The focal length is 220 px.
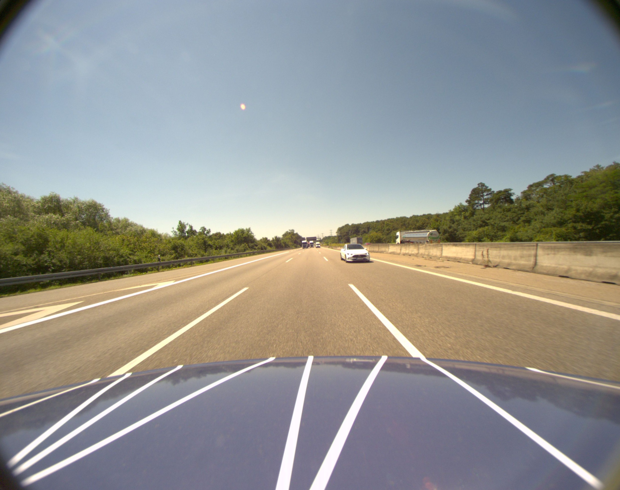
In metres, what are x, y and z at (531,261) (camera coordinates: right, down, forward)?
(8.85, 0.57, 8.74)

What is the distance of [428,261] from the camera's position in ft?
53.0

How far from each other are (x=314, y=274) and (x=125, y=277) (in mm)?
13054

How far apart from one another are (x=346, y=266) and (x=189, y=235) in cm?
2897

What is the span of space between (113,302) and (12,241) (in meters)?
12.6

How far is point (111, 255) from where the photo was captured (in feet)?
51.3

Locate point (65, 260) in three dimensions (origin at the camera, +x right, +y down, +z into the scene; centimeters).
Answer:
(-1488, 77, 1316)

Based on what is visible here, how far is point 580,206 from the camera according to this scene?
3007 cm

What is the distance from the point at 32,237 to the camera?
12.7 meters

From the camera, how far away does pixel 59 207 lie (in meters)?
29.9

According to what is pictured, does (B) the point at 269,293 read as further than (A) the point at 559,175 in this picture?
No

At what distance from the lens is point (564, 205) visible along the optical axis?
3234 centimetres

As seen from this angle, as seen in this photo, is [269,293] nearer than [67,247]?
Yes

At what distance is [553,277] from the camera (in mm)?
7728

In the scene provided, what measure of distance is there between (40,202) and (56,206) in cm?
180

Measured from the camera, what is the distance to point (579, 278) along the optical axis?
23.0 ft

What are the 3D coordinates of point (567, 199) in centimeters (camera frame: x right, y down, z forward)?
(4532, -846, 3856)

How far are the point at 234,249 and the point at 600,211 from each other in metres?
53.4

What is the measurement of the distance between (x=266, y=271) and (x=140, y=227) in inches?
1567

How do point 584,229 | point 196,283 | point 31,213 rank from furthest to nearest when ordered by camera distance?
point 31,213 → point 584,229 → point 196,283

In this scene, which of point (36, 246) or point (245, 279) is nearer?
point (245, 279)

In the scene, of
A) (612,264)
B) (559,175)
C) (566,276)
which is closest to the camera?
(612,264)

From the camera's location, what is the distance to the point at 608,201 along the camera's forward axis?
28965mm
